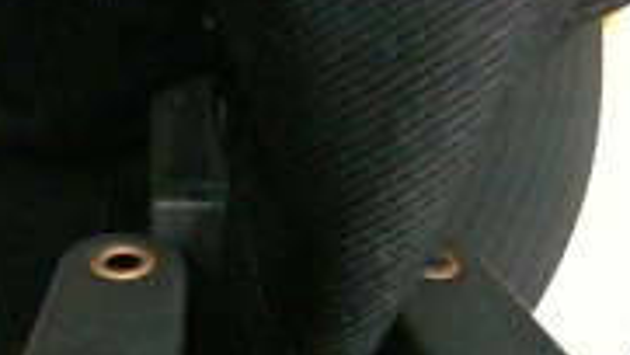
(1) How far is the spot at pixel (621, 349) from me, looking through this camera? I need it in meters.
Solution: It's 0.408m away.
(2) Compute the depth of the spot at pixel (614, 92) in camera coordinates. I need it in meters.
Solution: 0.426m or so.
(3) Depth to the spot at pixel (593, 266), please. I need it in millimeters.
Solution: Maybe 408mm.
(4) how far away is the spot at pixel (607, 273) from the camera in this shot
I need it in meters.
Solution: Somewhere near 0.410m.
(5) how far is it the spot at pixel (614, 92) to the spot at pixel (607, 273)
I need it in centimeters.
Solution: approx 9.3cm
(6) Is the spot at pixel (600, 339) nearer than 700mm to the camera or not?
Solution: Yes
